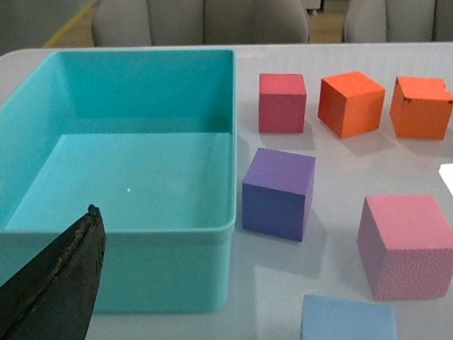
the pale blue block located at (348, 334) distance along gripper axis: 9.1 centimeters
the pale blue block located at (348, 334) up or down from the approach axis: down
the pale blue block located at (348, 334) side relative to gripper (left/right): right
